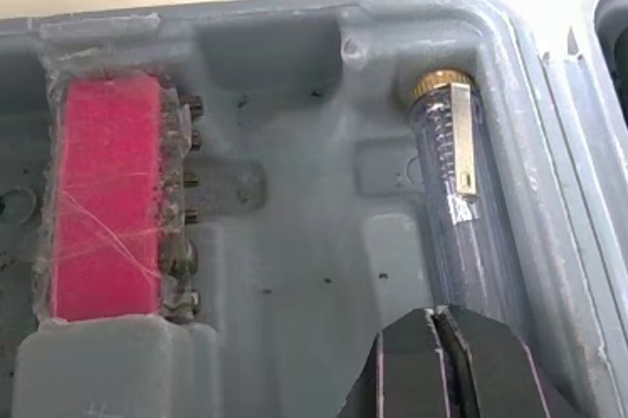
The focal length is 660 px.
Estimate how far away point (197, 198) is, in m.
0.12
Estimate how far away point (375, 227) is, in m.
0.12
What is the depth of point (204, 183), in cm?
12.0
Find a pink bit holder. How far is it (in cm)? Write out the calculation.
Pixel: (113, 200)
Endpoints: (52, 194), (163, 200)
Span in pixels = √((163 − 52)² + (200 − 194)²) = 111 px
Physical span ≈ 1.7 cm
Depth = focal length × physical span ÷ span in pixels = 660 × 1.7 ÷ 111 = 10.1 cm
